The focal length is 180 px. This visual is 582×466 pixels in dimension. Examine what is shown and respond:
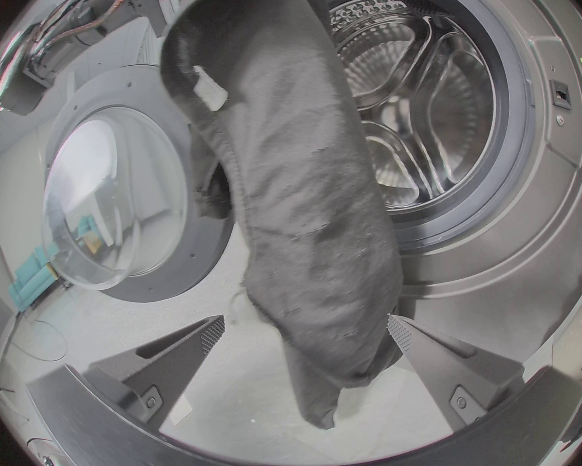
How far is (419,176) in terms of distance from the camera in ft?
1.122

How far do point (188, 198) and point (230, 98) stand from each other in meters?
0.219

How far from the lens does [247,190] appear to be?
9.2 cm

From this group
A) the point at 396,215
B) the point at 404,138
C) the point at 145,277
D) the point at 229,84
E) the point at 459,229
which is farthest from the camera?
the point at 404,138

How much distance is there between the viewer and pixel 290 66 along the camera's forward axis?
69mm

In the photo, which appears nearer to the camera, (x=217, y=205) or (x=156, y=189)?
(x=217, y=205)

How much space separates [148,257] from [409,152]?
58.9cm

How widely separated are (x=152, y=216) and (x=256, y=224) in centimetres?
26.7

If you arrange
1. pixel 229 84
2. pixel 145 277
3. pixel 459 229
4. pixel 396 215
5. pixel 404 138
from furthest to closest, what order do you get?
pixel 404 138
pixel 145 277
pixel 396 215
pixel 459 229
pixel 229 84

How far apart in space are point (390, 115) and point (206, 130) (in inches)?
16.07

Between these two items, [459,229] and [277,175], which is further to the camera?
[459,229]

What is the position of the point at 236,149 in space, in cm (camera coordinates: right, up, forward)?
(-3.0, 4.6, 9.0)

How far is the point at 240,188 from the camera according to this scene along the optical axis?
0.094 meters

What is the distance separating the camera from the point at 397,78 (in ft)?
0.840

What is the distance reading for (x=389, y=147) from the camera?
35.6 centimetres

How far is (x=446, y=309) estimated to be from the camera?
0.154 m

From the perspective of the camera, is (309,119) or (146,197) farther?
(146,197)

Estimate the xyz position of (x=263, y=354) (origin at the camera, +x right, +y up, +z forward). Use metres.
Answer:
(-0.074, -0.317, 0.404)

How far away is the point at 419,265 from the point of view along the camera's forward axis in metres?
0.162

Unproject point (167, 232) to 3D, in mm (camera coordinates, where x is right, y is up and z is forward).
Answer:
(-212, 0, 268)

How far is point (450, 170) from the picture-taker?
288 millimetres

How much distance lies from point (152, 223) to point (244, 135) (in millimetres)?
274

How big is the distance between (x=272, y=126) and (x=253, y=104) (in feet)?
0.057
